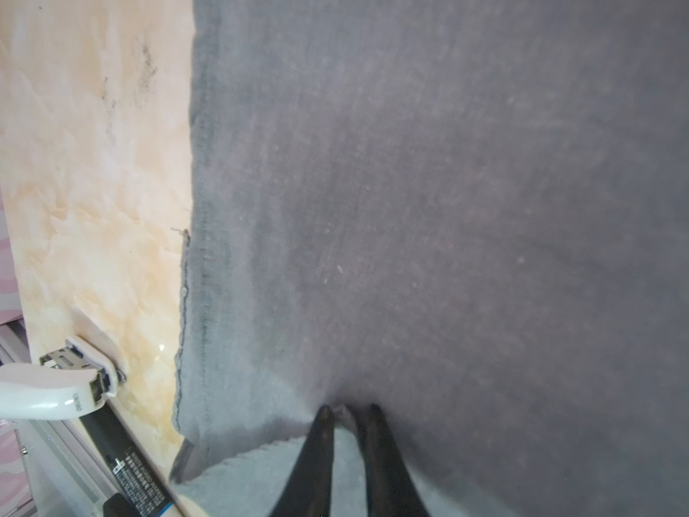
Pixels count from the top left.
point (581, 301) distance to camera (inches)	2.4
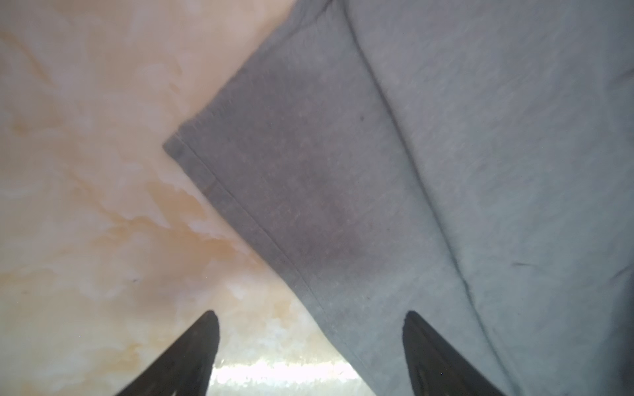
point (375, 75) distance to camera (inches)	4.9
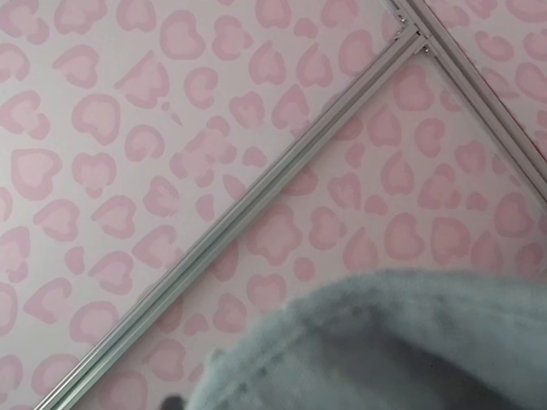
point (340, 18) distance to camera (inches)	33.4
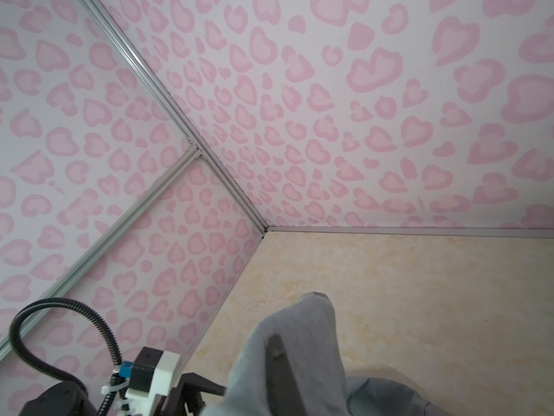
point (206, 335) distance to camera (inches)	31.9
